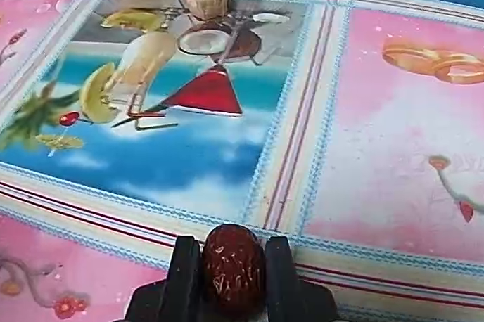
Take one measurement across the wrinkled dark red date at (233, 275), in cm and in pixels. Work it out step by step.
Real size ≈ 2.6 cm
Opposite edges: (233, 224), (233, 315)
Size in pixels = 315 − 224 = 91 px
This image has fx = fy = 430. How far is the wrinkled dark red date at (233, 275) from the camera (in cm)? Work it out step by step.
Depth = focal length × real size / size in pixels = 430 × 2.6 / 91 = 12.3 cm
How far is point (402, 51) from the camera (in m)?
0.184
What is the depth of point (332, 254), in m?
0.128
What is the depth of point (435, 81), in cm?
17.0
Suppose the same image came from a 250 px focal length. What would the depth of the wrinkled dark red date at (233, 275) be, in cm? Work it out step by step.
Depth = focal length × real size / size in pixels = 250 × 2.6 / 91 = 7.1 cm
